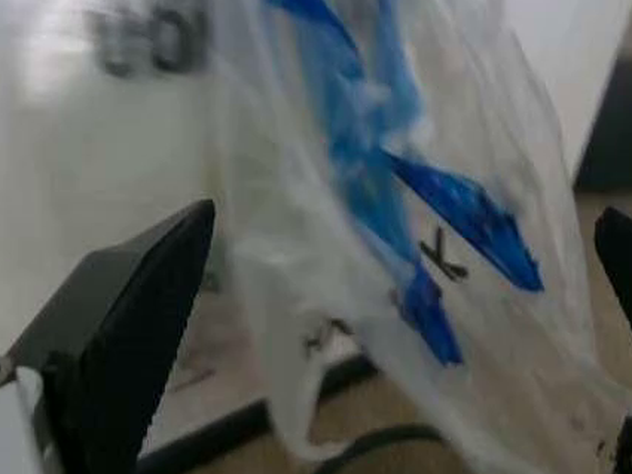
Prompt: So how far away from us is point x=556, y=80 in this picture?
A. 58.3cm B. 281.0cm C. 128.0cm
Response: A

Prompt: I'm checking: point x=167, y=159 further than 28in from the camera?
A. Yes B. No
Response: B

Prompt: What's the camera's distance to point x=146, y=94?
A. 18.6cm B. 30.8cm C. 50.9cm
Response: B

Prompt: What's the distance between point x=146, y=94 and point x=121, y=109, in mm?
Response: 16mm

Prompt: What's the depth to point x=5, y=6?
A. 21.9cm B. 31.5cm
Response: B

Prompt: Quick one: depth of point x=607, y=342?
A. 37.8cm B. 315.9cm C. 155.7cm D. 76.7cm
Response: D

